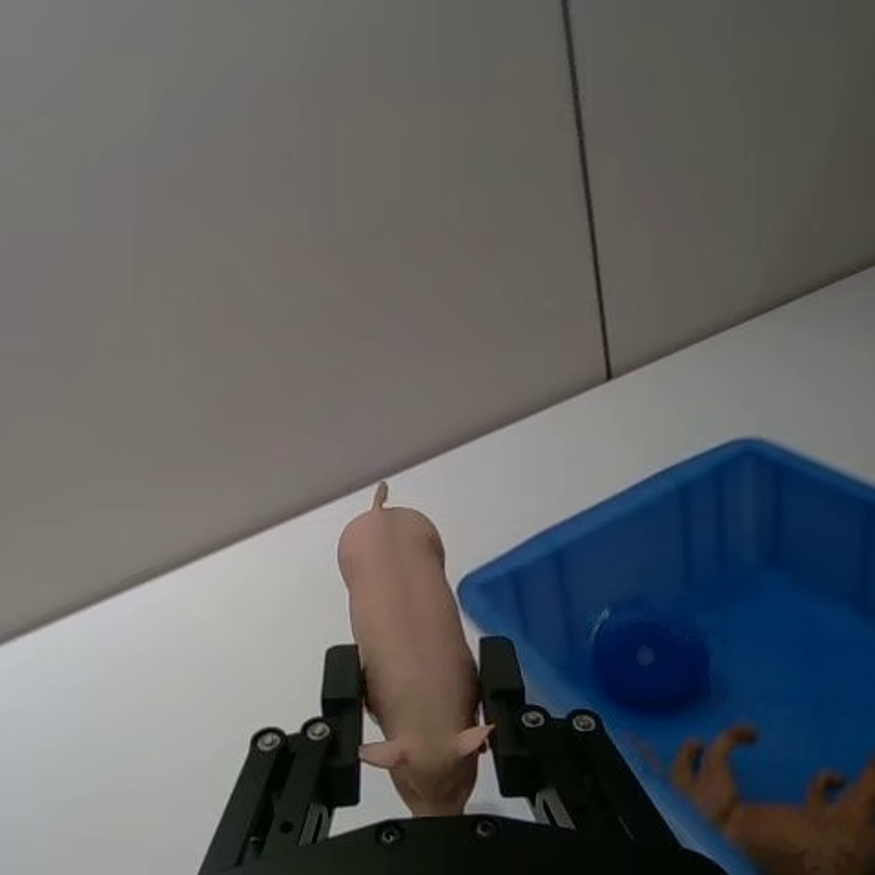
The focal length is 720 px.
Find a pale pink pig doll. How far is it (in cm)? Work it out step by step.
Pixel: (405, 615)
Endpoints: (362, 656), (465, 643)
Size in the image = √((465 − 362)² + (656 − 643)²) = 104 px
Physical size ≈ 2.4 cm
Distance from the camera = focal length × physical size / size in the image = 720 × 2.4 / 104 = 16.6 cm
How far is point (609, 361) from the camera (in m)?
0.604
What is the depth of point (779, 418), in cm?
48.9
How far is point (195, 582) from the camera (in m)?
0.456
